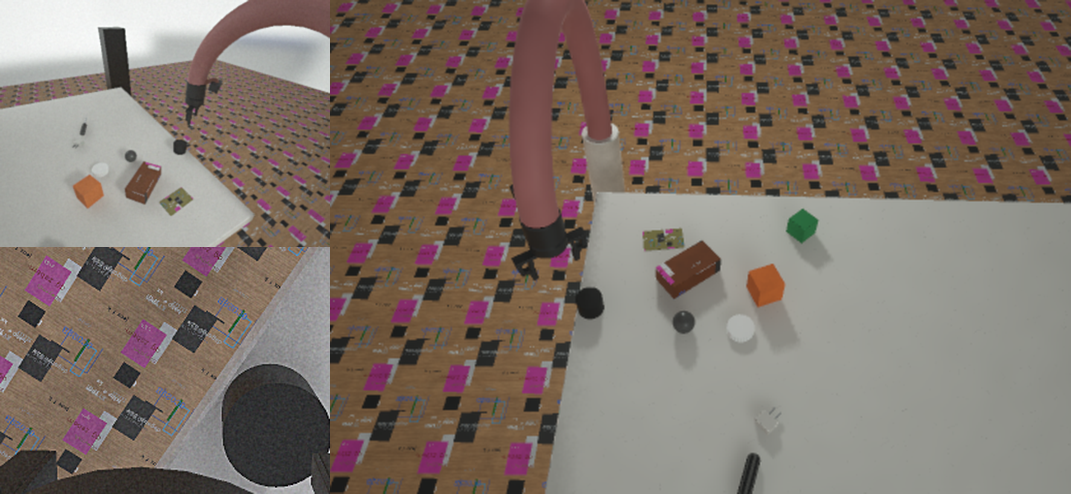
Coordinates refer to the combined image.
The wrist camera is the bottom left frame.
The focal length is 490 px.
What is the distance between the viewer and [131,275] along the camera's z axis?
47.07 inches

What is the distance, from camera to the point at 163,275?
1.187 metres

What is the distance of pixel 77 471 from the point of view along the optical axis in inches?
52.82

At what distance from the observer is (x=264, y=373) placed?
9.38 inches

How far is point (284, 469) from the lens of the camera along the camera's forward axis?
231 millimetres

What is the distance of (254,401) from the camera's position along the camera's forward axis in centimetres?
22.4
